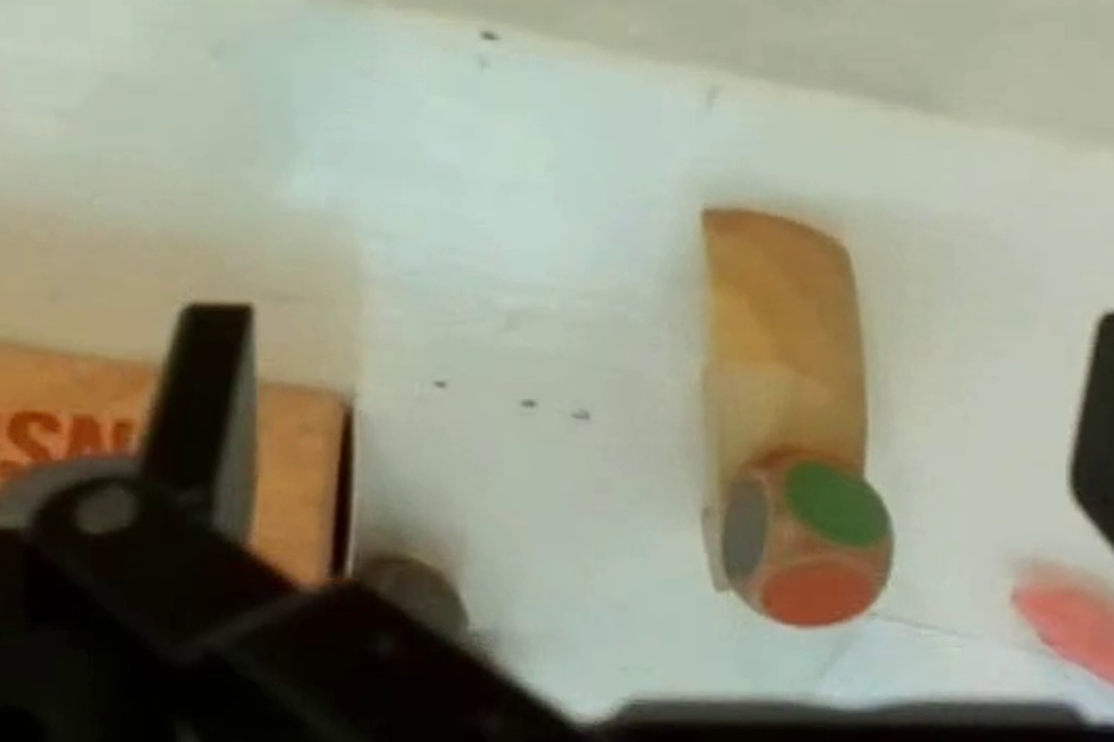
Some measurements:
**how long is the tan-brown wooden block
In millimeters, please. A rough figure will do. Format: JSON**
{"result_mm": 62}

**How wide is the tan-brown wooden block, so I know how far to open the claw (millimeters)? A rough figure will do. Format: JSON**
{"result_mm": 24}

**For this photo, is the red crayon or the tan-brown wooden block closer to the camera? Format: JSON**
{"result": "tan-brown wooden block"}

